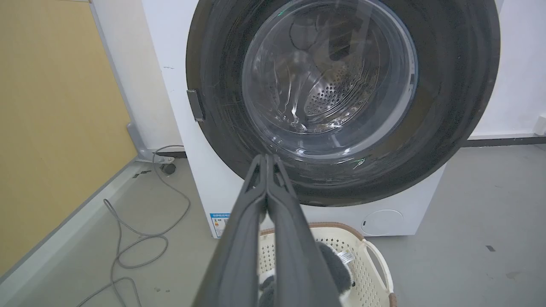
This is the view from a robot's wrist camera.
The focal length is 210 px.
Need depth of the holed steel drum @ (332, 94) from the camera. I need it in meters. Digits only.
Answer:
0.452
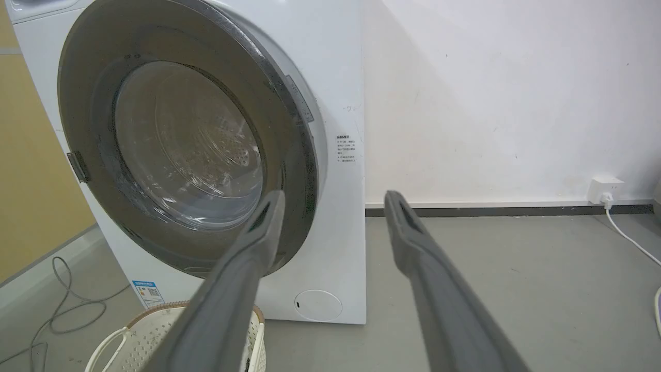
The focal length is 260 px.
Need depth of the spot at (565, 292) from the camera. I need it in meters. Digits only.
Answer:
0.666
